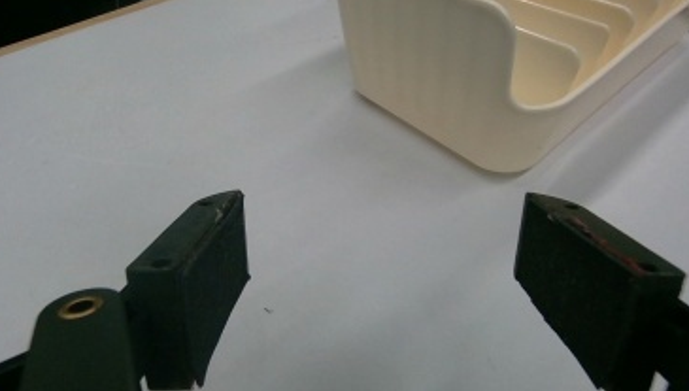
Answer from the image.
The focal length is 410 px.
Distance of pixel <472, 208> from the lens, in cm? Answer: Around 20.4cm
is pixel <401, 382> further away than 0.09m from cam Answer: Yes
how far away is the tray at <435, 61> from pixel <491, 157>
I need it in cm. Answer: Around 5.6cm
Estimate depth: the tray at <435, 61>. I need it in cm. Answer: Around 19.2cm
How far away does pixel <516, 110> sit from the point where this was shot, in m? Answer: Around 0.175m
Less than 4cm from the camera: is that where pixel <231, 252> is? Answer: No
